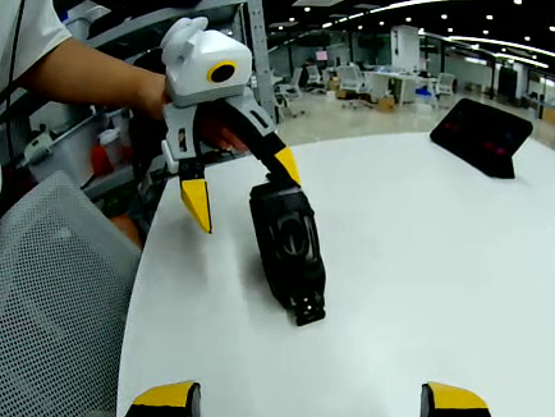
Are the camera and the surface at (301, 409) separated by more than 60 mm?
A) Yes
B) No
A) Yes
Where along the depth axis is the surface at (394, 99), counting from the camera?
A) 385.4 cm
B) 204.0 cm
A) 385.4 cm
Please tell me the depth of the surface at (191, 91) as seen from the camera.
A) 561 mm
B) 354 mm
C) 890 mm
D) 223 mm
D) 223 mm
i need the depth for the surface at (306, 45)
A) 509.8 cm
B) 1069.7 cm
A) 509.8 cm
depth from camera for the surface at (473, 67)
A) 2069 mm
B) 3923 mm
B) 3923 mm
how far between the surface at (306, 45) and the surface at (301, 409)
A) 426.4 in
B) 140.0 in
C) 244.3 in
C) 244.3 in
